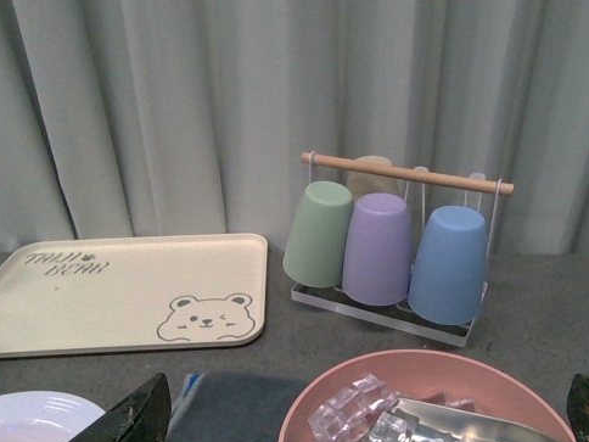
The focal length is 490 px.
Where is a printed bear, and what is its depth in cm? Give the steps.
Location: (214, 319)
Opposite edges: (164, 320), (250, 316)
Span in pixels = sqrt((250 - 164)^2 + (320 - 316)^2) = 86 px
Real span ≈ 10.7 cm
Depth = focal length * real span / span in pixels = 490 * 10.7 / 86 = 61.0 cm
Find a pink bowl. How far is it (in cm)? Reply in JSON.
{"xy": [418, 374], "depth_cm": 39.8}
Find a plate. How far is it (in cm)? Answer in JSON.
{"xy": [4, 435], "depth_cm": 42.7}
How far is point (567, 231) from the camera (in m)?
0.748
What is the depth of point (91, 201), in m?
0.720
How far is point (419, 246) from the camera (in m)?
0.538
